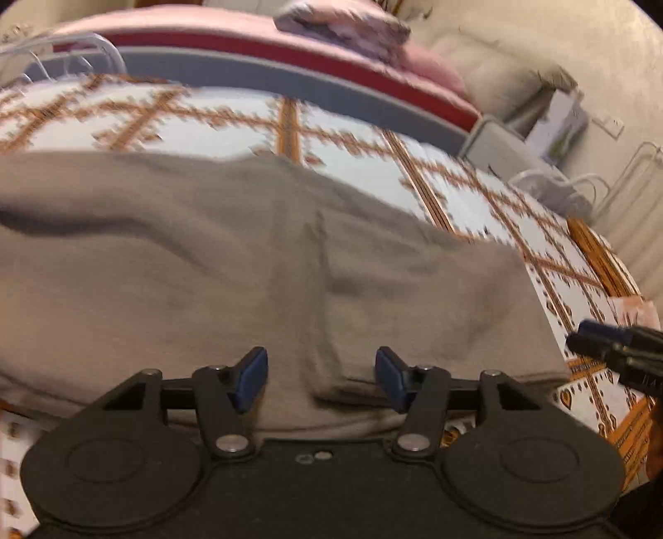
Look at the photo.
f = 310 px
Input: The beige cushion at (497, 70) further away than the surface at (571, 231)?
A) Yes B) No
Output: A) Yes
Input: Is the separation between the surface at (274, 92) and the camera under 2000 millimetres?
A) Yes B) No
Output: A) Yes
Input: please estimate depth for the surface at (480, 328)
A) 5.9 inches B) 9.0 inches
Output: B) 9.0 inches
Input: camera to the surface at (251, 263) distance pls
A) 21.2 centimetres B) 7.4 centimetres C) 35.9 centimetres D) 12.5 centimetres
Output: A) 21.2 centimetres
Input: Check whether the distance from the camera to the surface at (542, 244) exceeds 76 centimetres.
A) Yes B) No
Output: B) No
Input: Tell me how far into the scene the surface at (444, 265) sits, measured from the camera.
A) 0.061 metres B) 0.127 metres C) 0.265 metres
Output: C) 0.265 metres
